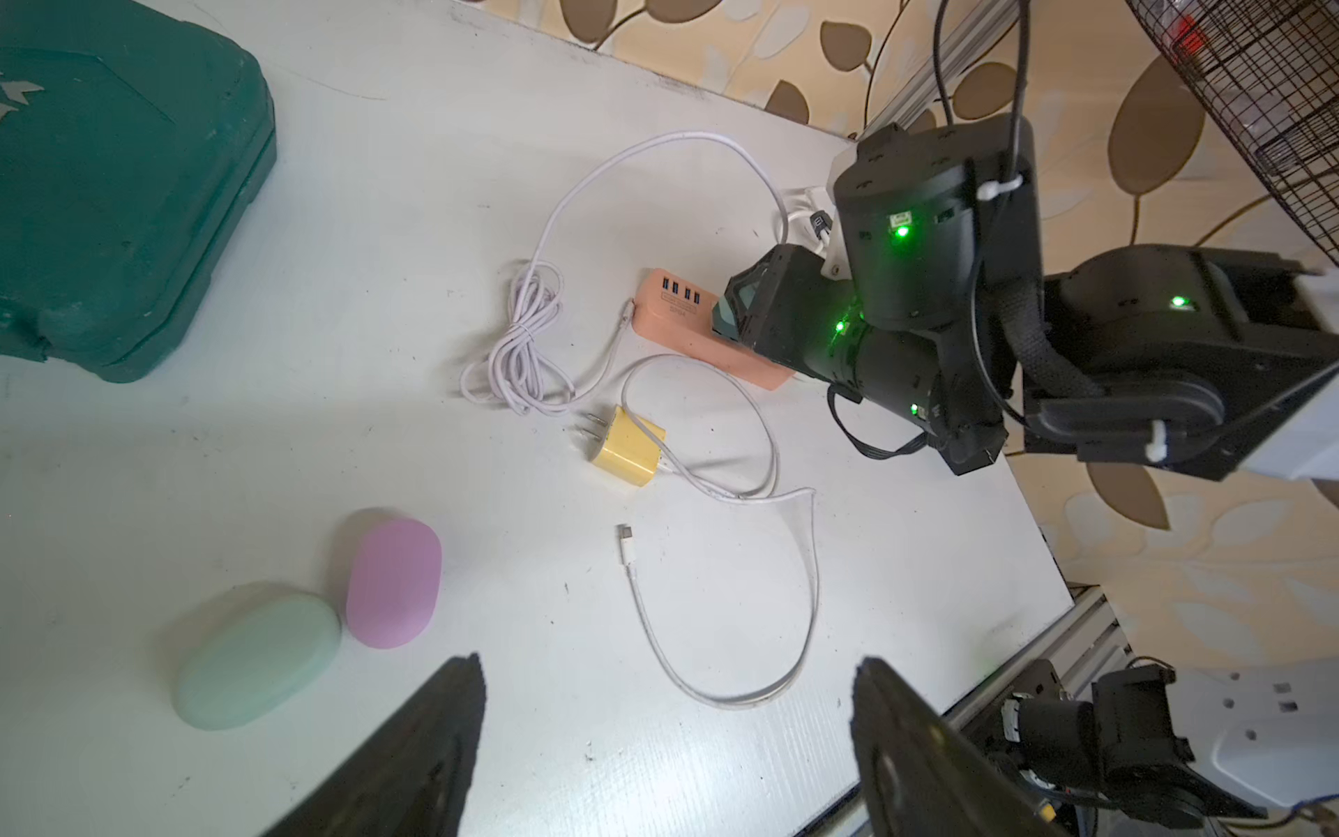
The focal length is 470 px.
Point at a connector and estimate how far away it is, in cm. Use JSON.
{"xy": [630, 455], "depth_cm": 32.5}
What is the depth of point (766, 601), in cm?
36.6
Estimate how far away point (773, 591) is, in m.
0.371
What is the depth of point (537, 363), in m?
0.345
